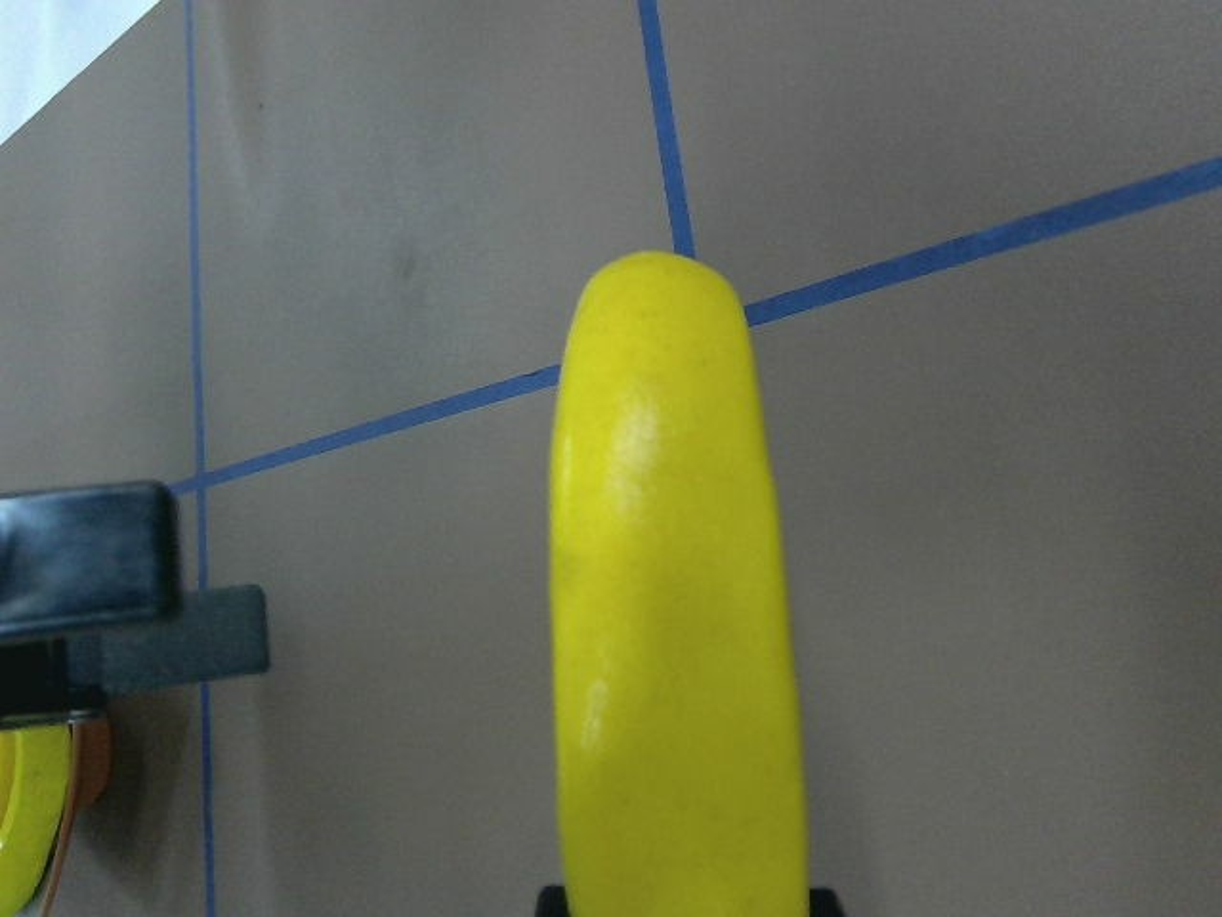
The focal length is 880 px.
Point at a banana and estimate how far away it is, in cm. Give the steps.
Position in the image: (673, 650)
Endpoints: (552, 590), (783, 582)
Size in the image = sqrt((783 - 552)**2 + (590 - 582)**2) = 231 px
Real size ~ 3.1 cm
Distance = focal length * real size / size in the image = 880 * 3.1 / 231 = 11.8 cm
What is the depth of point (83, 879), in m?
0.659
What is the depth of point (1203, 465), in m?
0.278
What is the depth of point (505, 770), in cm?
43.2
